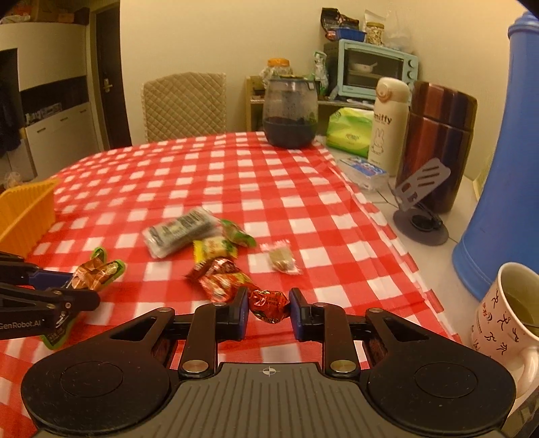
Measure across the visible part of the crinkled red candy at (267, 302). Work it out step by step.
Physical size ≈ 1.6 cm
Endpoints: (264, 321), (270, 290)
Size in the image = √((270 - 264)² + (321 - 290)²) = 32 px
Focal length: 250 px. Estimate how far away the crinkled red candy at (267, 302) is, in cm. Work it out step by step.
Distance = focal length × physical size / size in the image = 250 × 1.6 / 32 = 12.5 cm
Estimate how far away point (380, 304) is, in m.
0.20
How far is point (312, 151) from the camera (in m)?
0.53
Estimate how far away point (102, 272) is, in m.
0.19
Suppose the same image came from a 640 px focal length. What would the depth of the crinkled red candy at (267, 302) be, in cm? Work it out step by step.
Distance = focal length × physical size / size in the image = 640 × 1.6 / 32 = 32.0 cm
